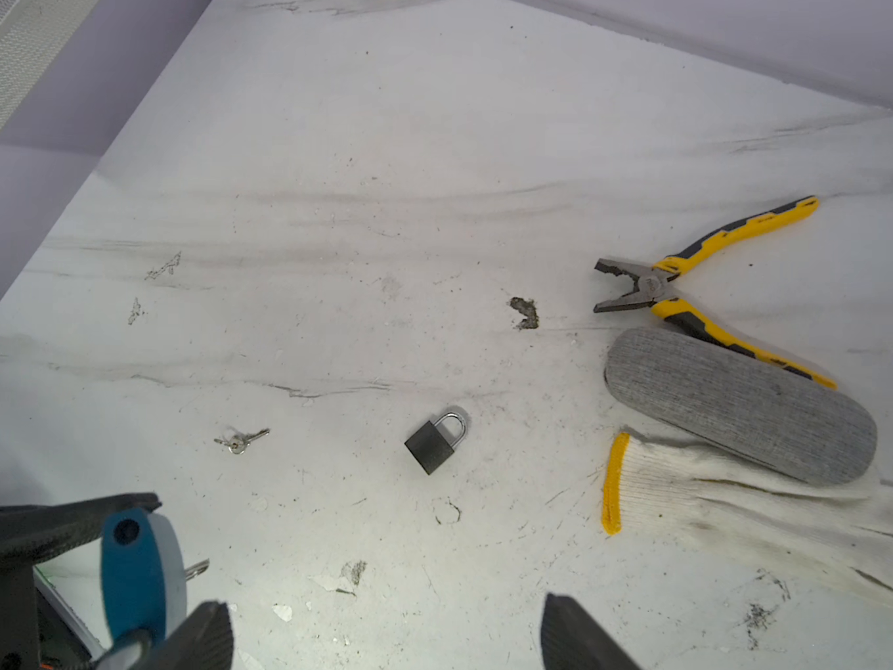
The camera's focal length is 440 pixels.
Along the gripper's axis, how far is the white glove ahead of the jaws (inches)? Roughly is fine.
7 in
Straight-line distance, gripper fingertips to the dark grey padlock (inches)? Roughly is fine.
11 in
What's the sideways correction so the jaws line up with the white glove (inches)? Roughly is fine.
9 in to the right
